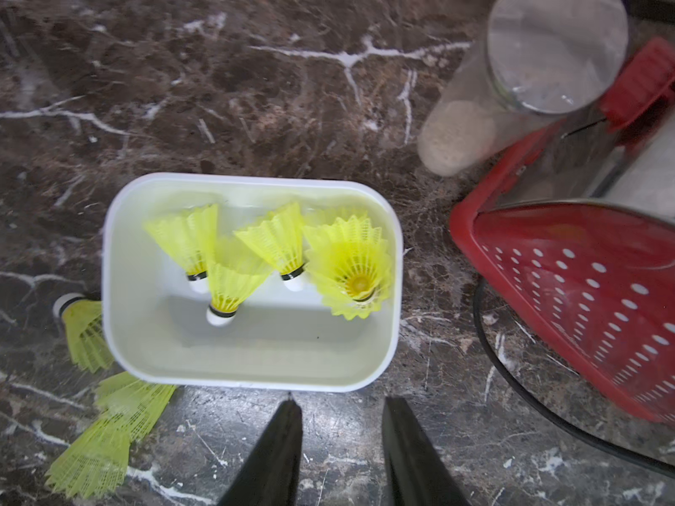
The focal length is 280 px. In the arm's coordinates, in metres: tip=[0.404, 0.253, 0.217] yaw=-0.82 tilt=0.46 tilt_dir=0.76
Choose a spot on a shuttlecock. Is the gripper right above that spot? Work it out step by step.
Shuttlecock: at (272, 238)
Spot straight below the gripper: (345, 316)
Error right in the image ≈ -0.064 m
Error up in the image ≈ 0.061 m
Image right, in the arm's axes = (cos(yaw), sin(yaw)) = (cos(-0.82), sin(-0.82)) = (0.682, -0.731)
Image up, in the arm's axes = (-sin(yaw), cos(yaw)) = (0.731, 0.682)
Move = error right × image right + error up × image up = -0.064 × (0.682, -0.731) + 0.061 × (0.731, 0.682) = (0.001, 0.088) m
Target = tip + move = (0.404, 0.253) + (0.001, 0.088) = (0.405, 0.341) m
Distance to move = √(0.001² + 0.088²) = 0.088 m
Lined up (within 0.02 m)? 0.088 ≥ 0.02, so no
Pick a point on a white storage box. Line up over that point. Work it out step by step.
White storage box: at (289, 346)
Spot straight below the gripper: (345, 316)
Error right in the image ≈ -0.058 m
Error up in the image ≈ -0.043 m
Image right, in the arm's axes = (cos(yaw), sin(yaw)) = (cos(-0.82), sin(-0.82)) = (0.682, -0.731)
Image up, in the arm's axes = (-sin(yaw), cos(yaw)) = (0.731, 0.682)
Move = error right × image right + error up × image up = -0.058 × (0.682, -0.731) + (-0.043) × (0.731, 0.682) = (-0.071, 0.013) m
Target = tip + move = (0.404, 0.253) + (-0.071, 0.013) = (0.333, 0.266) m
Distance to move = √((-0.071)² + 0.013²) = 0.072 m
Lined up before moving (within 0.02 m)? 0.072 ≥ 0.02, so no
